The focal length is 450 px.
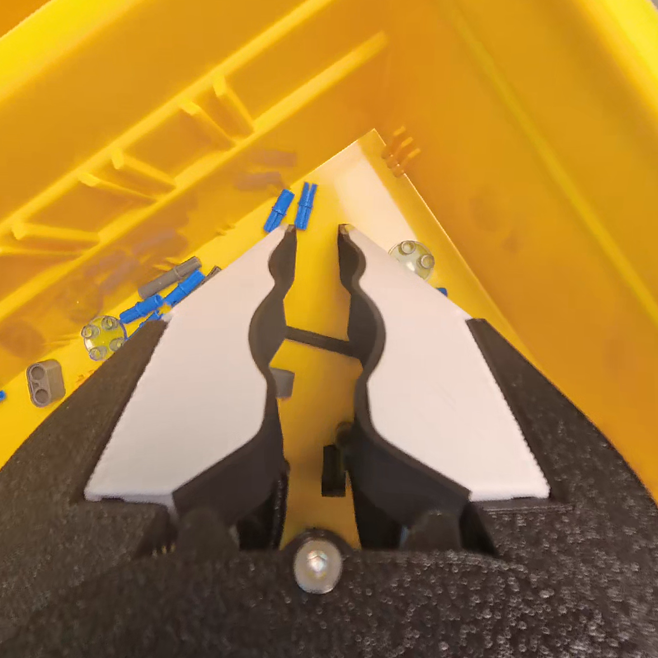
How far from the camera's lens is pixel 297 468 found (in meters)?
0.17

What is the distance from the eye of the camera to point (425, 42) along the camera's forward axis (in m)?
0.09

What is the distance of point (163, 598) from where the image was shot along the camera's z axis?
0.05 meters

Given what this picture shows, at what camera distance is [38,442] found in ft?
0.23

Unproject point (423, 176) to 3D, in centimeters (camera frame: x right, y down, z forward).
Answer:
(3.0, -4.9, 13.6)

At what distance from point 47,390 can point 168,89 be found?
0.12 m

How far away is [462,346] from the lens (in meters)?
0.09

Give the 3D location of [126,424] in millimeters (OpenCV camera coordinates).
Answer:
(-32, 14, 75)

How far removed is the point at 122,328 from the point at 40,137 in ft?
0.32

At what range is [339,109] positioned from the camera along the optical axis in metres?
0.12

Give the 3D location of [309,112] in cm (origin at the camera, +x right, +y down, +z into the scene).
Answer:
(-0.5, -5.5, 10.7)

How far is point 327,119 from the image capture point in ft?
0.38

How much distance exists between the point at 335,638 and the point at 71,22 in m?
0.08

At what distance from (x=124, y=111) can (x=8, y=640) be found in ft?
0.24

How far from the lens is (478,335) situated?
3.62 inches

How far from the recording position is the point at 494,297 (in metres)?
0.15
